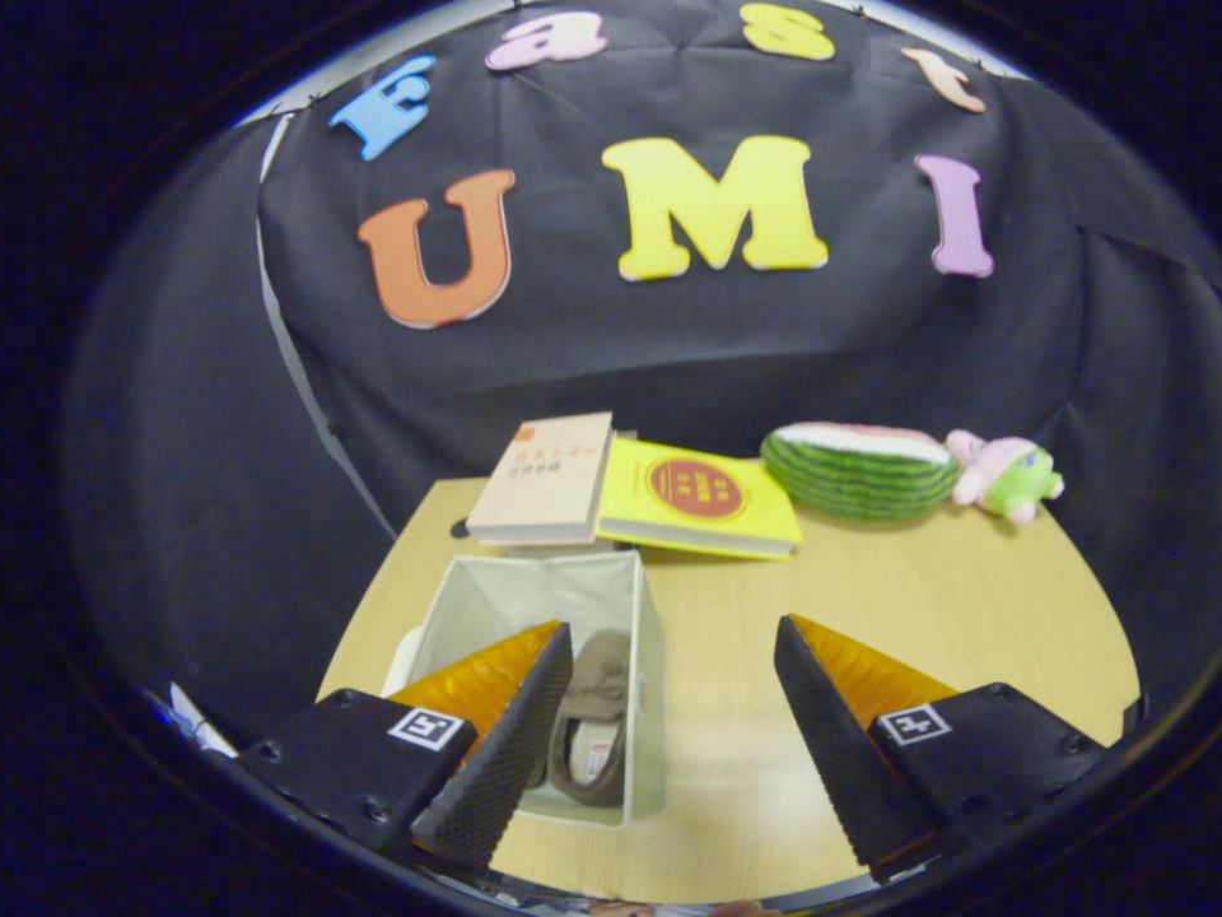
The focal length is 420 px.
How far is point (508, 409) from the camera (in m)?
0.76
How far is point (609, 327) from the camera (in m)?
0.68
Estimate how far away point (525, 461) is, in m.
0.61
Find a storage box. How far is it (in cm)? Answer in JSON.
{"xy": [500, 594], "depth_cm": 39.9}
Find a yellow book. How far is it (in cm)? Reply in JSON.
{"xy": [693, 501], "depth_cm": 54.4}
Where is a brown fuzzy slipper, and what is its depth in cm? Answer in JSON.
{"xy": [586, 743], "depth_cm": 33.9}
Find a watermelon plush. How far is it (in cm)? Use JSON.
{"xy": [863, 473], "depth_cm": 51.2}
